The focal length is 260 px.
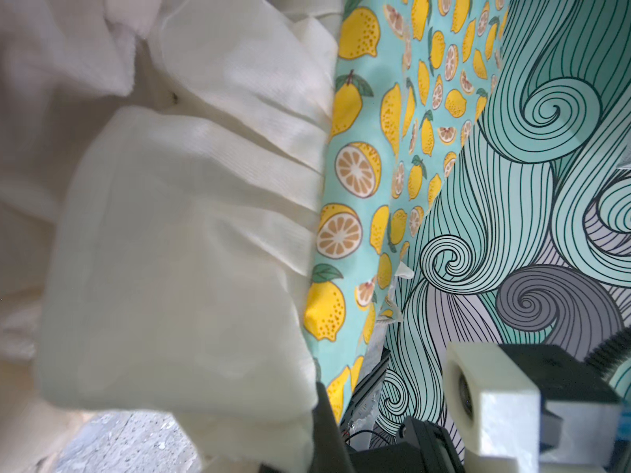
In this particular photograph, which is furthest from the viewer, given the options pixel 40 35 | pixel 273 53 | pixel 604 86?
pixel 604 86

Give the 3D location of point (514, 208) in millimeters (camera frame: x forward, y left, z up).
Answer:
(521, -374, 50)

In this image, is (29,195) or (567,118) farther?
(567,118)

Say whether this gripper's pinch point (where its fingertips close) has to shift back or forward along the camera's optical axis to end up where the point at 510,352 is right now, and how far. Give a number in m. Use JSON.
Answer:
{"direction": "forward", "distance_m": 0.027}

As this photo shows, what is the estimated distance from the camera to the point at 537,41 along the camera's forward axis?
502 mm

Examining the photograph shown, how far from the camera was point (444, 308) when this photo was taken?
1.904 ft

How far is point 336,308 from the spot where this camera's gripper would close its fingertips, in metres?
0.030

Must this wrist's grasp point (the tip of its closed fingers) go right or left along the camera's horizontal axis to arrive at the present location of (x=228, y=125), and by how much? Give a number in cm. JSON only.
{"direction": "left", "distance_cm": 2.5}

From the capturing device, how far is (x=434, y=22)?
0.162m

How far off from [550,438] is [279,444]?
0.099 metres

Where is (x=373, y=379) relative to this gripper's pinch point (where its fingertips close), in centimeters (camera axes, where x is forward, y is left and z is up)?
(47.7, -12.8, -23.5)

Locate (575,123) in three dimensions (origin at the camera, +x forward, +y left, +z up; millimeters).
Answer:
(477, -441, 180)

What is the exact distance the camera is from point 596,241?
461 mm

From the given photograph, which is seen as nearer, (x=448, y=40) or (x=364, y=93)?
(x=364, y=93)

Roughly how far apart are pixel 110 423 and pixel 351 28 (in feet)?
0.723

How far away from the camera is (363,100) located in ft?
0.354

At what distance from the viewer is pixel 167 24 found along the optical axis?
8.4 centimetres

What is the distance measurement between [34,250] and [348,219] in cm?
10.2

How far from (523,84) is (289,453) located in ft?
2.212

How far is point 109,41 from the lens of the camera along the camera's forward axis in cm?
7.5

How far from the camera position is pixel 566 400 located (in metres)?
0.095

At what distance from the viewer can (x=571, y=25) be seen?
1.564 ft

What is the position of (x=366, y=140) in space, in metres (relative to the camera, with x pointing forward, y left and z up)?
(0.106, -0.020, 0.036)

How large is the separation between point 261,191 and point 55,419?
9.9cm

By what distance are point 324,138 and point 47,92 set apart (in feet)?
0.285

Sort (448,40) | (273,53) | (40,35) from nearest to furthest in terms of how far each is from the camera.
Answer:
(40,35) < (273,53) < (448,40)

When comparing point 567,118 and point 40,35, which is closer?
point 40,35
